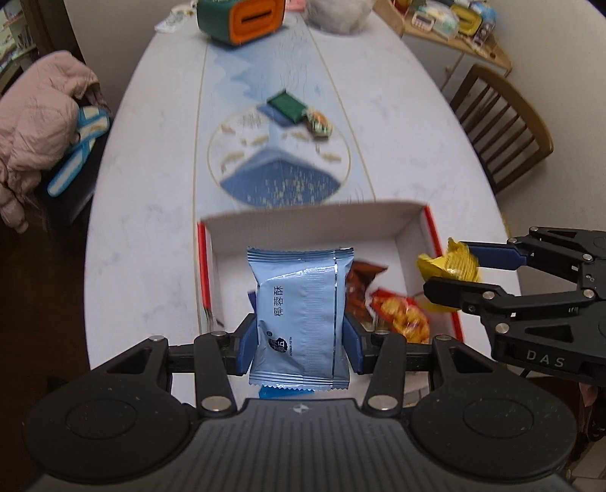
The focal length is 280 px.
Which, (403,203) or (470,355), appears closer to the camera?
(470,355)

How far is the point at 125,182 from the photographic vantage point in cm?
40.5

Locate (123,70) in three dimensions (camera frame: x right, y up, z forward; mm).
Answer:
(-809, 832, 912)

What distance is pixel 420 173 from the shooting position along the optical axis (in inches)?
19.15

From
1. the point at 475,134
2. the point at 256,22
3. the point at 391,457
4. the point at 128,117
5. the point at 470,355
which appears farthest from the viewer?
the point at 475,134

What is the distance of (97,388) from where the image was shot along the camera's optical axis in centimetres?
5.5

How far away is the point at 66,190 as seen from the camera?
0.686 metres

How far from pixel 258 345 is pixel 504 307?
127 millimetres

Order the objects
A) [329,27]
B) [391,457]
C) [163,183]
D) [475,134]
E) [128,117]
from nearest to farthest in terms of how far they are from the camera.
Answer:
[391,457] < [163,183] < [128,117] < [329,27] < [475,134]

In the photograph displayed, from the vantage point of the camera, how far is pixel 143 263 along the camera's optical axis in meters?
0.367

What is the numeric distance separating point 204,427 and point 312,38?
0.855 metres

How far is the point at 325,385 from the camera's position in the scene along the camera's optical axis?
14.1cm

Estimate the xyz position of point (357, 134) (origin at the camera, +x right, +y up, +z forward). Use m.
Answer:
(0.110, 0.223, 0.499)

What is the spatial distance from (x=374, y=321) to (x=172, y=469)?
1.005 feet

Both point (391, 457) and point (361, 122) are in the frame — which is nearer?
point (391, 457)

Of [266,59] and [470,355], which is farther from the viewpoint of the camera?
[266,59]

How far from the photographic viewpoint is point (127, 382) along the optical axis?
0.199 ft

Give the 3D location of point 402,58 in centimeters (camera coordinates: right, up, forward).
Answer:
(30.0, 56.6, 64.5)

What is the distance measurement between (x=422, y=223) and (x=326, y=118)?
0.266 m

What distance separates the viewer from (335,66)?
577 mm

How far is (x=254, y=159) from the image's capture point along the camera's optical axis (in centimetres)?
45.0

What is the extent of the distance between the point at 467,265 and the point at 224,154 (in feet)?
1.337

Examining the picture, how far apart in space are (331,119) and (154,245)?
39.0 centimetres
